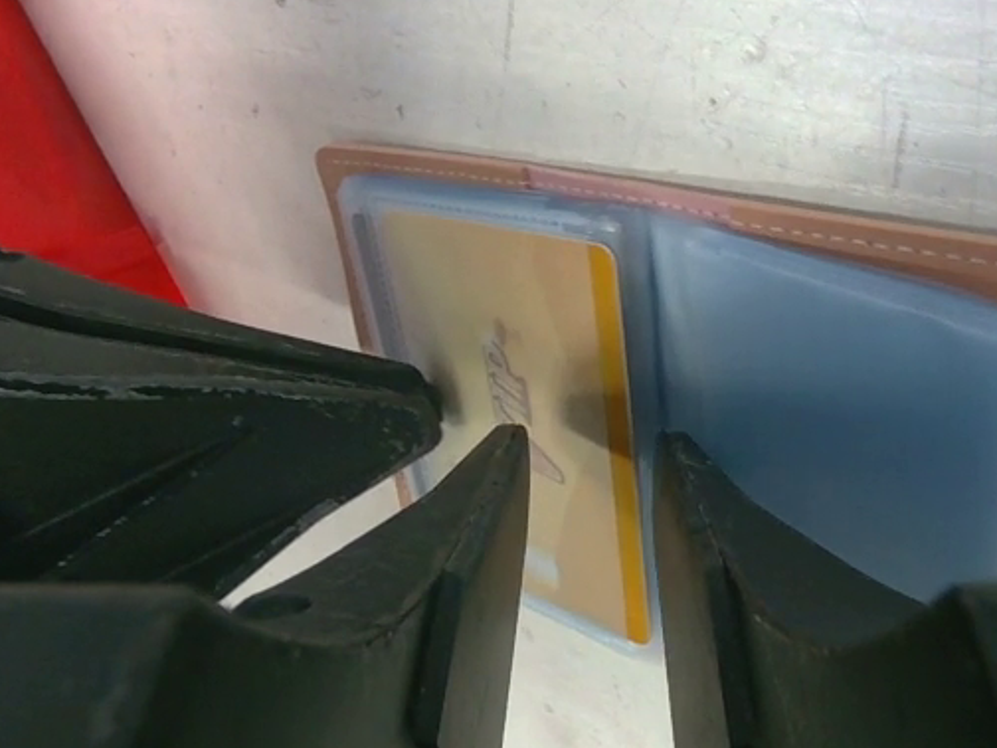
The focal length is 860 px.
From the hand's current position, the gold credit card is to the left.
